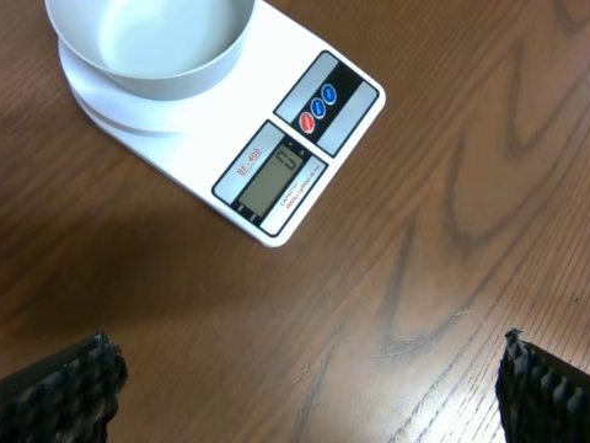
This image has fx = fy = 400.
Prompt: From the fingertips, how far forward (along the gripper axis) is the white scale at pixel [252, 142]? Tell me briefly.
Response: 20.6 centimetres along the approach axis.

Prompt: In which lateral direction, left or right, does the white scale at pixel [252, 142] sit relative to the gripper? Tell me briefly.
Response: left

